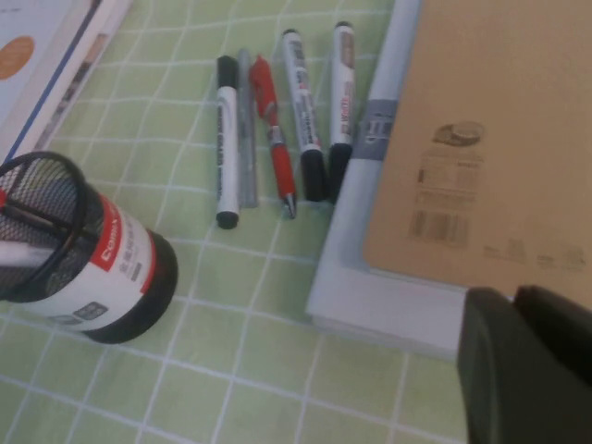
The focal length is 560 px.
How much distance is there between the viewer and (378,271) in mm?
293

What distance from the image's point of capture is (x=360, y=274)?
302mm

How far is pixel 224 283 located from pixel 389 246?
11.7cm

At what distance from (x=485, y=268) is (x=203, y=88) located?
27.2 cm

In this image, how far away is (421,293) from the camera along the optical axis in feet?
0.94

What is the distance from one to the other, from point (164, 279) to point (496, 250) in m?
0.20

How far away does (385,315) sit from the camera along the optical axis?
11.32 inches

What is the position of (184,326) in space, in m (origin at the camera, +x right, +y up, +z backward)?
(-0.066, -0.062, -0.353)

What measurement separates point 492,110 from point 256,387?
203mm

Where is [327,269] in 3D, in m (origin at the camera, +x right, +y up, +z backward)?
(0.022, -0.023, -0.310)

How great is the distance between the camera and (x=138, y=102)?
0.47m

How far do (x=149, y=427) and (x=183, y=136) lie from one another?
0.21 meters

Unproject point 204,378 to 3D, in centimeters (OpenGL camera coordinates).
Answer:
(-4.9, -8.9, -33.1)

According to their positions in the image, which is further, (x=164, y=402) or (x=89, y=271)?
(x=164, y=402)

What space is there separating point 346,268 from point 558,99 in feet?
0.47

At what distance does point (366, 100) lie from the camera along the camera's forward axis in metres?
0.38

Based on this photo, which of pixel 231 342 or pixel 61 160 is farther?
pixel 231 342

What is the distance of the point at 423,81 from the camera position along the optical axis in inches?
13.09

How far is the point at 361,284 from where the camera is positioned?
11.78 inches

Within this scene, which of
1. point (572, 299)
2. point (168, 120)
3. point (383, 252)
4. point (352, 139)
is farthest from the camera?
point (168, 120)

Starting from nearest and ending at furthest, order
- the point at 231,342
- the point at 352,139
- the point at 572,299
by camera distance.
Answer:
the point at 572,299 < the point at 231,342 < the point at 352,139

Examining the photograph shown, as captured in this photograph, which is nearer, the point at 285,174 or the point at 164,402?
the point at 164,402

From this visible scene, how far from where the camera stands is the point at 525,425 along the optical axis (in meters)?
0.07
